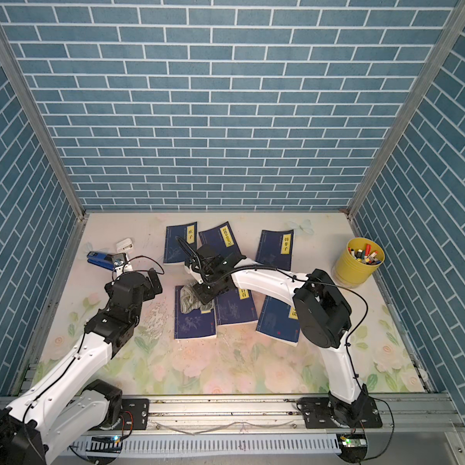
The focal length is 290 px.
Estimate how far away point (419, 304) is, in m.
0.884
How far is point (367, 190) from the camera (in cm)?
116.2
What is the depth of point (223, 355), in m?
0.856
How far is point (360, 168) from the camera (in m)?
1.111
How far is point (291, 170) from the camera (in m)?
1.109
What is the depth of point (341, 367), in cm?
59.1
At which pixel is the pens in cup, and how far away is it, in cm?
(367, 256), 95.5 cm
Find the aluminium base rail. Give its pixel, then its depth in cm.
(428, 418), 76.0 cm
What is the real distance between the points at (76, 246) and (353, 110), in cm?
111.4
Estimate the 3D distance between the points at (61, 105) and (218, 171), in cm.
57.6
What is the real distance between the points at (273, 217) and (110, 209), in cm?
71.6
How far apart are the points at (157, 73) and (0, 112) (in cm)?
44.9
